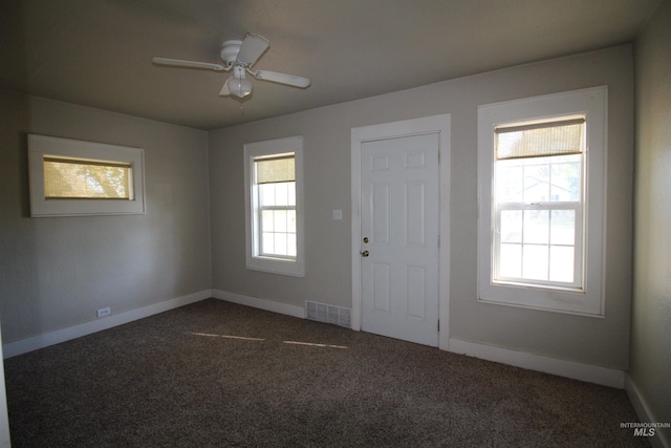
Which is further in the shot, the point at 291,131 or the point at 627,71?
the point at 291,131

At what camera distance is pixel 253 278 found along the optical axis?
459cm

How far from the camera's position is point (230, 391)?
8.20ft

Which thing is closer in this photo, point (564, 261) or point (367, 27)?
point (367, 27)

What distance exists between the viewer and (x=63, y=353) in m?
3.20

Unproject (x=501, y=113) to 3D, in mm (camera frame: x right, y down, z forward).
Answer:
(1437, -952, 2820)

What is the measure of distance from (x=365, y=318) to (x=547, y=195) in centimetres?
214

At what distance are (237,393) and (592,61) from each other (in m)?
3.70

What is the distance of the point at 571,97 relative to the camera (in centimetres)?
255

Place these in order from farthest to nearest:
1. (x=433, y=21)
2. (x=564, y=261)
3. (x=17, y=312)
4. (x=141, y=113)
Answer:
1. (x=141, y=113)
2. (x=17, y=312)
3. (x=564, y=261)
4. (x=433, y=21)

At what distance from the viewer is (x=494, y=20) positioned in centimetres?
207

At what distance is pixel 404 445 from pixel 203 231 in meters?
4.06

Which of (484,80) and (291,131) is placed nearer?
(484,80)

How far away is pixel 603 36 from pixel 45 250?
5237mm

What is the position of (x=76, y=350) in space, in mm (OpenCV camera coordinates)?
(-2581, 1262, 3244)

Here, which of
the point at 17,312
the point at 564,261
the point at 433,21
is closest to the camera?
the point at 433,21

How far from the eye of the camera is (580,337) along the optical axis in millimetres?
2594

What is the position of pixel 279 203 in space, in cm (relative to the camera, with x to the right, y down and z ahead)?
(-76, -28, 439)

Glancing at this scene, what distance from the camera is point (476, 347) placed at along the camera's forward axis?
3.00 m

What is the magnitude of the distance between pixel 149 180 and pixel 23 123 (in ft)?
4.27

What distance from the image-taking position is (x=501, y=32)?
7.24 feet

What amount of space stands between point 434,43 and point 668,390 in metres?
2.52

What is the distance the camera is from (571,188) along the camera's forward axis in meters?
2.65
